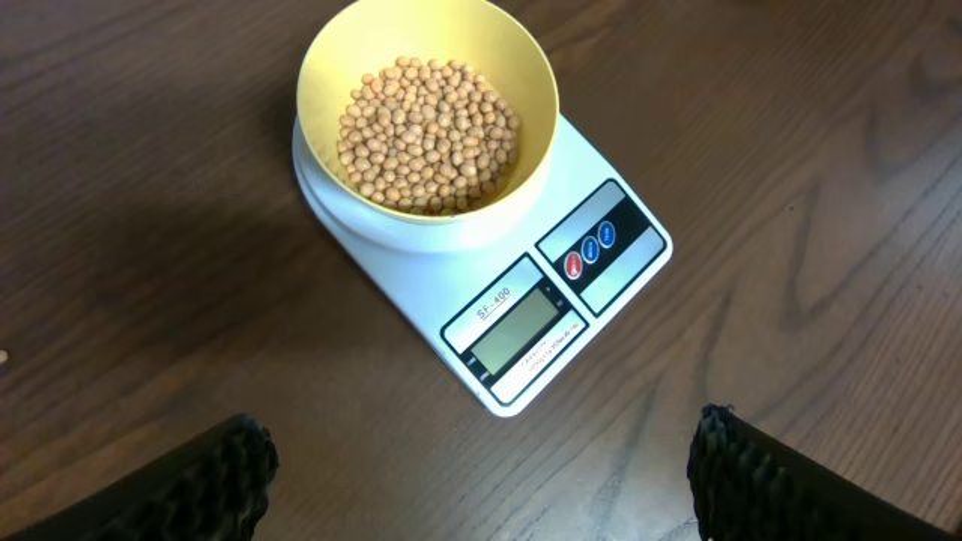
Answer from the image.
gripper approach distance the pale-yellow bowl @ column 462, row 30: 8.4 inches
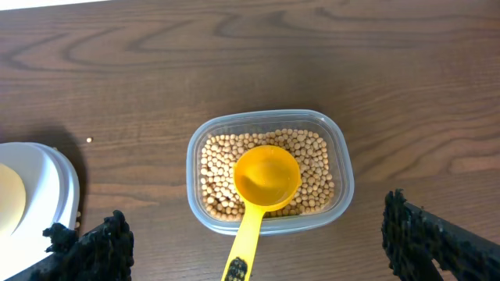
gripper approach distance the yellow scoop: 6.0 inches
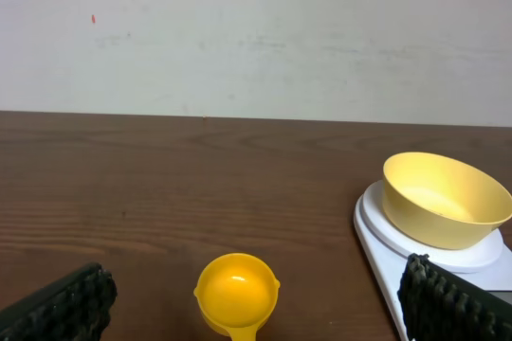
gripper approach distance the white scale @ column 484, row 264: 5.6 inches
